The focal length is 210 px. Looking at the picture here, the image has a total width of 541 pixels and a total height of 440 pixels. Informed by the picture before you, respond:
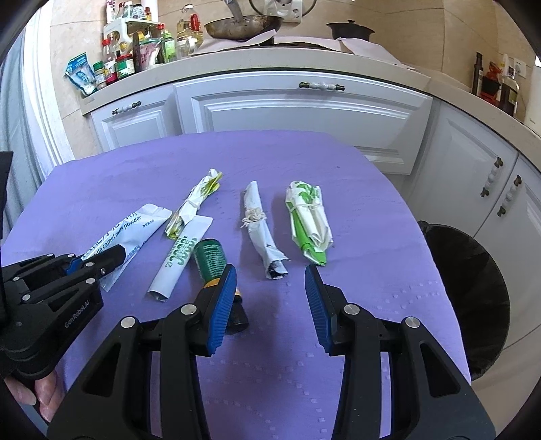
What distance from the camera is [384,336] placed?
0.06 m

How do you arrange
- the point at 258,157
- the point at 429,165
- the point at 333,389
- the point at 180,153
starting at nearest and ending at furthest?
the point at 333,389
the point at 258,157
the point at 180,153
the point at 429,165

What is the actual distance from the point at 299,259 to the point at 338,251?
3.5 cm

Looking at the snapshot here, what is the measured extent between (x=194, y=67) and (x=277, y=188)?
1.547 ft

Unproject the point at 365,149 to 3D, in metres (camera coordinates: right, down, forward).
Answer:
(0.296, -0.217, 0.583)

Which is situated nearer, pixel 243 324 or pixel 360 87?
pixel 243 324

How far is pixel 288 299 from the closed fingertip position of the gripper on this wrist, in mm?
25

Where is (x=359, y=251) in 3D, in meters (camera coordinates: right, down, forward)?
(0.075, 0.028, 0.165)

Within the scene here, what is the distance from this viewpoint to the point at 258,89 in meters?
0.46

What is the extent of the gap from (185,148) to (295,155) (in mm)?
187

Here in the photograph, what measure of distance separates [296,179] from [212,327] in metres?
0.20

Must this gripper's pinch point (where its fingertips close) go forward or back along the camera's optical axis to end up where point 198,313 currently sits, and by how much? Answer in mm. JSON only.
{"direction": "back", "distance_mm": 55}

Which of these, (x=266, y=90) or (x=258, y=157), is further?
(x=266, y=90)

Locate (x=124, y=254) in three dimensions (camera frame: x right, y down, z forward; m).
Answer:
(-0.124, 0.030, 0.143)

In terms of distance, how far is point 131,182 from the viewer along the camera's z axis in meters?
0.26

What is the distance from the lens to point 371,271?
15.0cm

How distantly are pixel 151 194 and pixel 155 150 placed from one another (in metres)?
0.15

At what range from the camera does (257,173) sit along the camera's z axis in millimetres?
256

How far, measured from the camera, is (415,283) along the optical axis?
0.449 ft

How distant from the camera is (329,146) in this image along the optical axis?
0.32m

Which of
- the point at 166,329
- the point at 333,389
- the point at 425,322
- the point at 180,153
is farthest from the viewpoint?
the point at 180,153

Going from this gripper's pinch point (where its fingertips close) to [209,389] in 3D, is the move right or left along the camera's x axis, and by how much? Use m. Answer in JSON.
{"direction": "left", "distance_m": 0.039}

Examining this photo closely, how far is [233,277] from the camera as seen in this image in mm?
115

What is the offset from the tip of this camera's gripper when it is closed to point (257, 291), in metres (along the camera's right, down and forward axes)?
(-0.011, 0.016, 0.015)

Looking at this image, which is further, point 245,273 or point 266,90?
point 266,90

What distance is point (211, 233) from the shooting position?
186 millimetres
